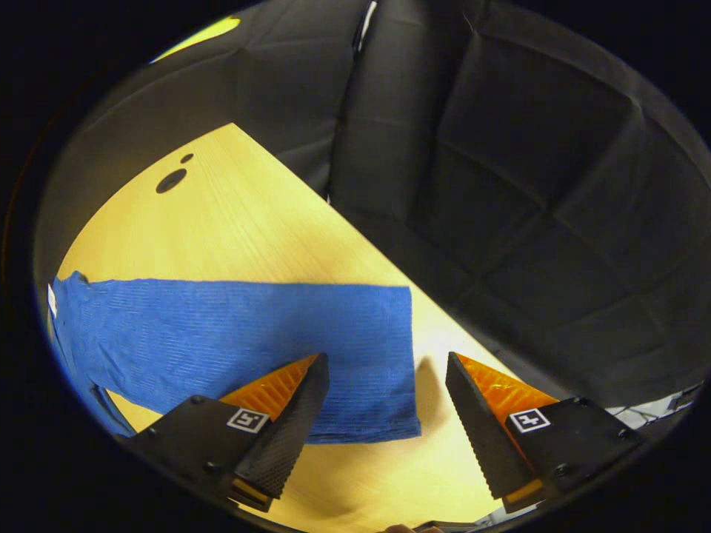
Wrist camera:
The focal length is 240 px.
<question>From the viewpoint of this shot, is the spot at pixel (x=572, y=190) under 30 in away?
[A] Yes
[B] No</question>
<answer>[A]</answer>
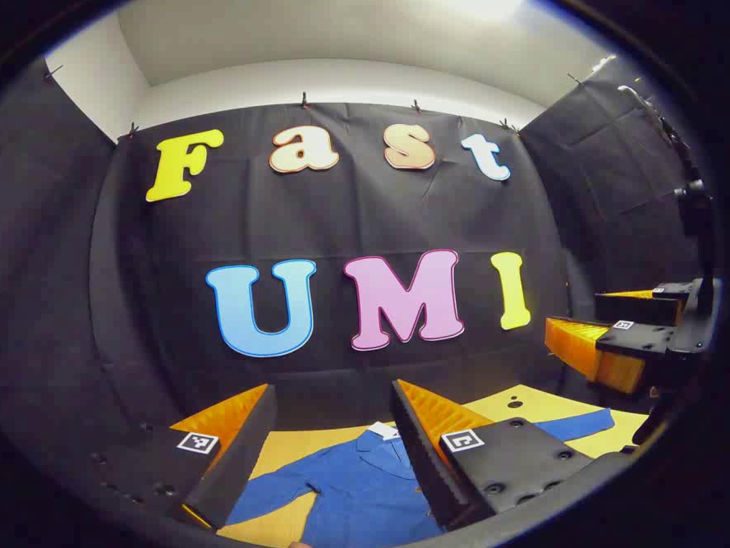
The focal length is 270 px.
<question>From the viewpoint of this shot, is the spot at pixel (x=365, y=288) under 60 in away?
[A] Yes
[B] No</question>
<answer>[A]</answer>
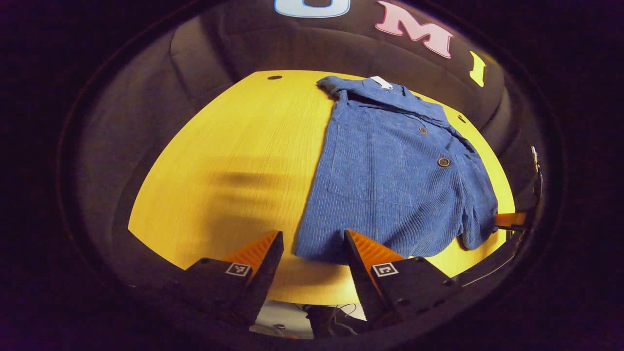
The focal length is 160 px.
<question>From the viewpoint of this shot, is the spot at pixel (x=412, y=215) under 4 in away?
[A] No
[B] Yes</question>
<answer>[A]</answer>
